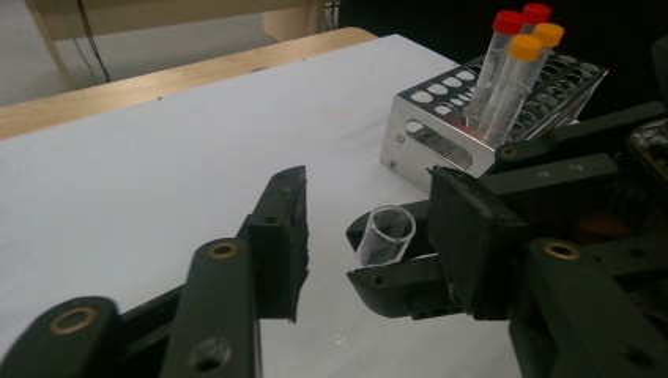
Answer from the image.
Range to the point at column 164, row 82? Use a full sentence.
The point at column 164, row 82 lies at roughly 44 centimetres from the camera.

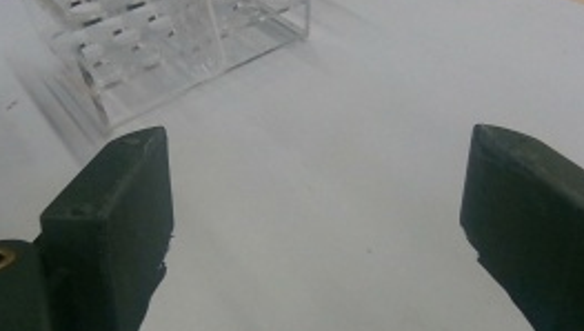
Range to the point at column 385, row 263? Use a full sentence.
The point at column 385, row 263 lies at roughly 21 centimetres from the camera.

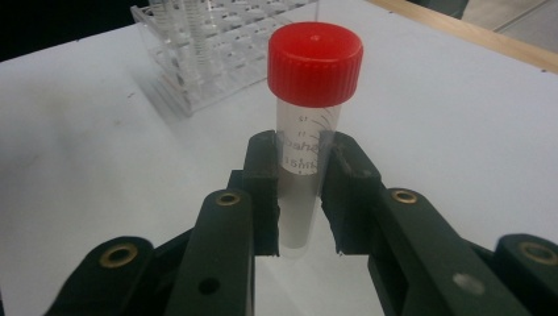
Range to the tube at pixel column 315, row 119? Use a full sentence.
The tube at pixel column 315, row 119 lies at roughly 7 centimetres from the camera.

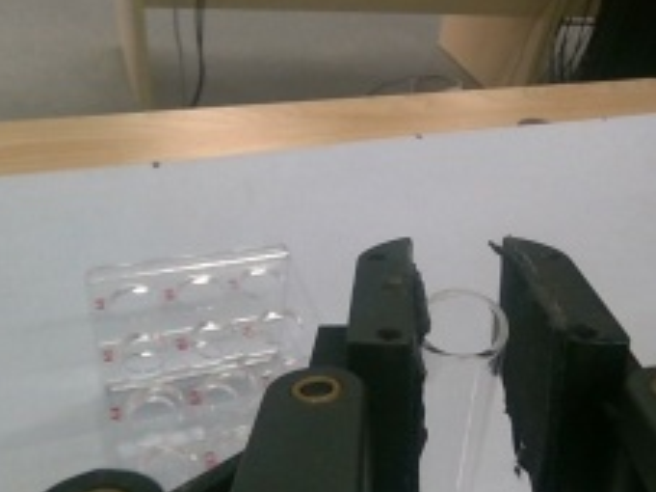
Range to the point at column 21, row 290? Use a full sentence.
The point at column 21, row 290 lies at roughly 33 centimetres from the camera.

